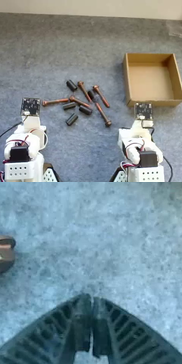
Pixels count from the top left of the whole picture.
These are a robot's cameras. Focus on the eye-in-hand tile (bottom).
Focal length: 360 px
distance from camera to the surface at column 47, row 210: 14 centimeters.
the surface at column 13, row 202 / the surface at column 178, row 309 distance: 8 centimeters.
straight-line distance the surface at column 72, row 246 to the surface at column 47, row 210: 2 centimeters.
range the surface at column 77, row 209 to the surface at column 104, row 317: 5 centimeters.
estimated depth of the surface at column 104, row 317: 12 centimeters.
